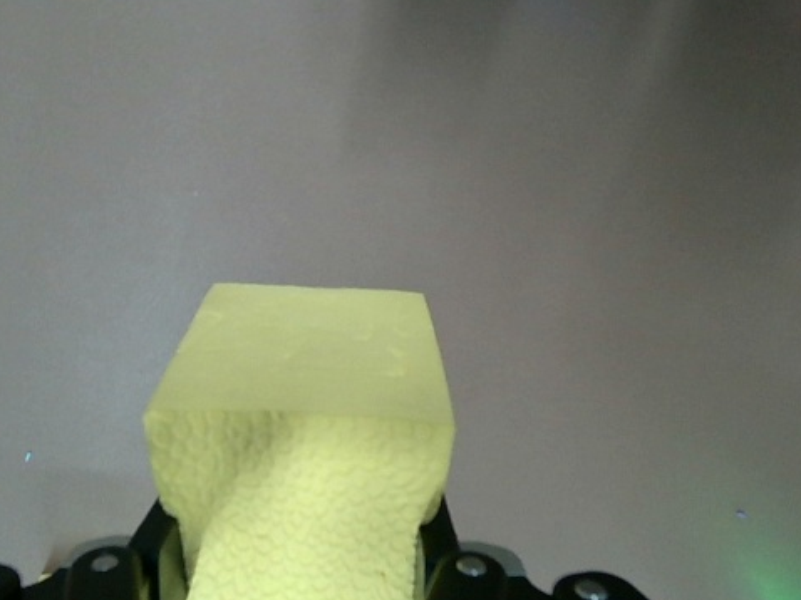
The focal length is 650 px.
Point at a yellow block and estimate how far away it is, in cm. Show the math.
Location: (300, 431)
Endpoints: (151, 456), (447, 472)
Size in the image = √((447 − 151)² + (472 − 456)²) = 296 px
Real size ≈ 6.0 cm
Distance from the camera = focal length × real size / size in the image = 650 × 6.0 / 296 = 13.2 cm
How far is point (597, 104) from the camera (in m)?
0.365
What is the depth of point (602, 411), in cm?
44.0
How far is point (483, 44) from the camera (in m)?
0.350
